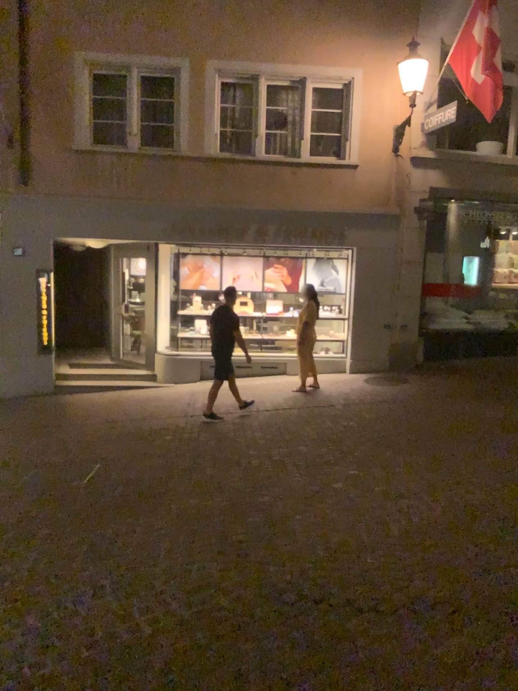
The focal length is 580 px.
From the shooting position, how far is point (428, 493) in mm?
4430

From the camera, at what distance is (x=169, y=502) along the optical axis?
4.57 meters

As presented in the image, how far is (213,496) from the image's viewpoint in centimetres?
464

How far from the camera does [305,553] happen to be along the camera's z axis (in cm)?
356

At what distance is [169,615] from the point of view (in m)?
2.93

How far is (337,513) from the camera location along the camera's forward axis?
4.18m

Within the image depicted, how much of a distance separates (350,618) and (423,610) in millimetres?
371

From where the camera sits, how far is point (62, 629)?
2850 millimetres

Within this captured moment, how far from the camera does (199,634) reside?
2754 millimetres

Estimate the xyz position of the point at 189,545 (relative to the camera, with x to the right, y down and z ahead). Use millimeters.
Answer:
(-448, 1346, 3750)

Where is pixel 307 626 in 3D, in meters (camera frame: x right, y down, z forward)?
(0.24, 1.39, 2.78)

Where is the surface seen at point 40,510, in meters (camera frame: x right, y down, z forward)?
(-1.70, 1.34, 4.51)

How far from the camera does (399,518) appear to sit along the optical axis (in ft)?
13.2

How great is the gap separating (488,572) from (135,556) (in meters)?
2.10
